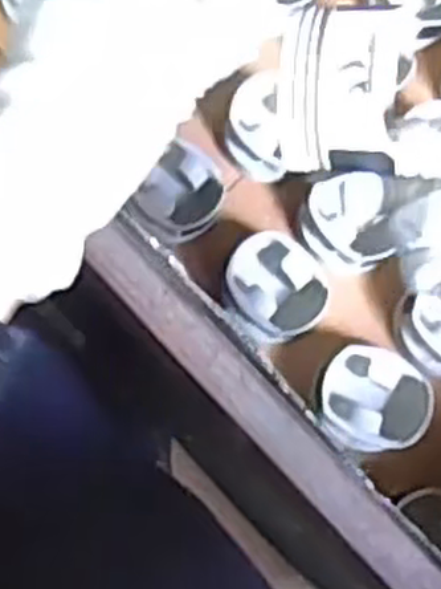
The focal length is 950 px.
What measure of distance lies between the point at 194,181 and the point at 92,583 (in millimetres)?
320

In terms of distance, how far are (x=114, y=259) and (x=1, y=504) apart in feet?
0.575

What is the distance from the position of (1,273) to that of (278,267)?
418 mm

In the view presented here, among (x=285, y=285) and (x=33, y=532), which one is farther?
(x=285, y=285)

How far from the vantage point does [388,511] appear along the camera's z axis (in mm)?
385

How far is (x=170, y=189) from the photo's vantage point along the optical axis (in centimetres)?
71.7

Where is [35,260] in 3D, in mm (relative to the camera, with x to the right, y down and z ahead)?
(-63, -11, 320)

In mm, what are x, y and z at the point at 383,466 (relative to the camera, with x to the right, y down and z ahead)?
(119, 125, 744)

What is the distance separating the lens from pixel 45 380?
50.7 centimetres

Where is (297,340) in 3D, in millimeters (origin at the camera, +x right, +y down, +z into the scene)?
(56, 32, 721)

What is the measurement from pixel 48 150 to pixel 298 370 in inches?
18.33

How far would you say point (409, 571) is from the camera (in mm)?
380

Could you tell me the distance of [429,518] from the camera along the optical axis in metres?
0.694

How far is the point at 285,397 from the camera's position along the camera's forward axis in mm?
387

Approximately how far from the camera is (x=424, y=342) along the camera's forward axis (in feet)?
2.363

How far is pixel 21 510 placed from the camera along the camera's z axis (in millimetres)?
496

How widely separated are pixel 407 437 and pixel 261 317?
129 mm

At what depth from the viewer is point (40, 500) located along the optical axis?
1.642 feet

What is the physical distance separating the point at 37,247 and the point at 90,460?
22.4 centimetres
